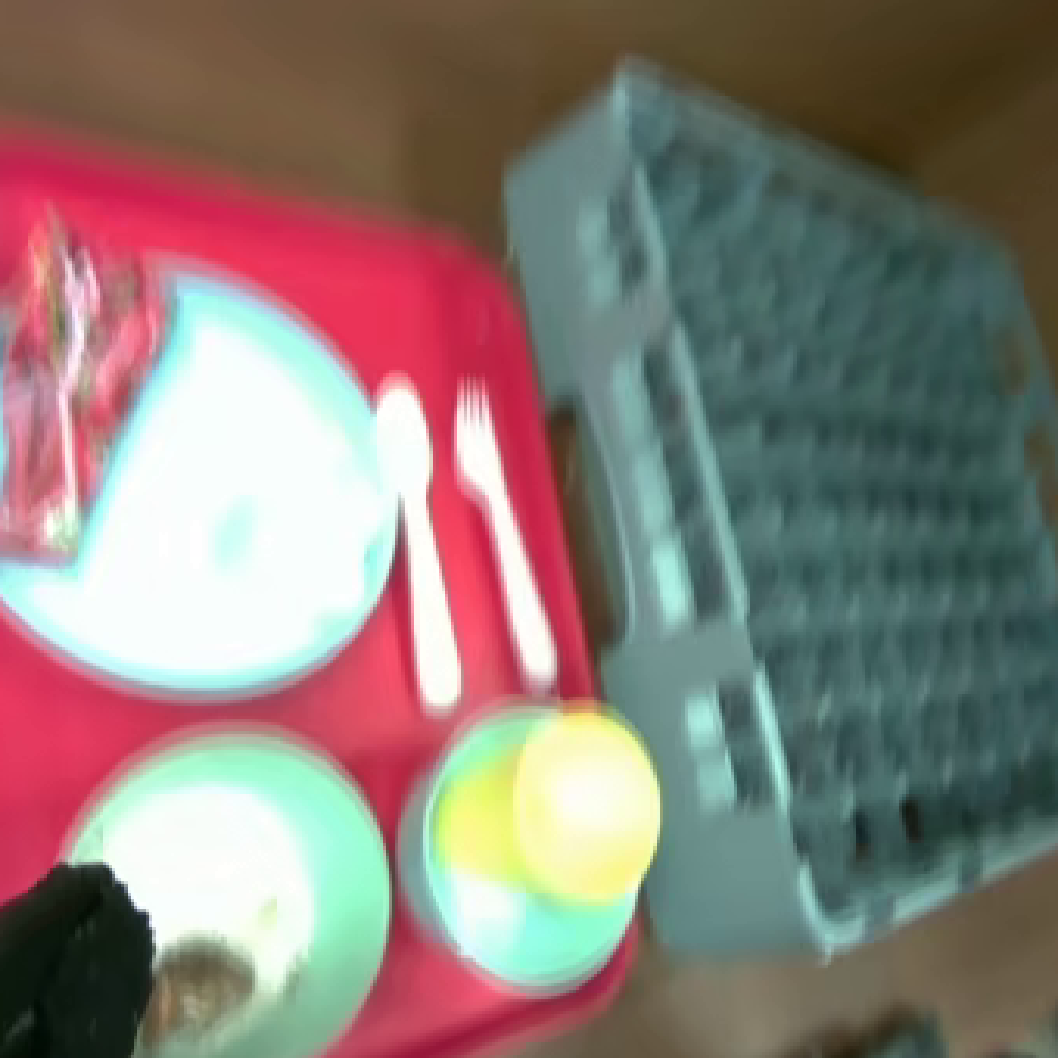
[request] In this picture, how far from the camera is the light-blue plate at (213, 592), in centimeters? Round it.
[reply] Roughly 42 cm.
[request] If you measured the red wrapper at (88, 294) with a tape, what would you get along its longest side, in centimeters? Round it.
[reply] It comes to about 13 cm.
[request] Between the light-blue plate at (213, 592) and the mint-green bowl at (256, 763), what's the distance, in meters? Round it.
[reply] It comes to 0.08 m.
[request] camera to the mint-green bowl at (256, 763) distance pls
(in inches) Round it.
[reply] Depth: 15 in.
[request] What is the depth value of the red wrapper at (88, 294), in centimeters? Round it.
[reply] I'd estimate 40 cm.
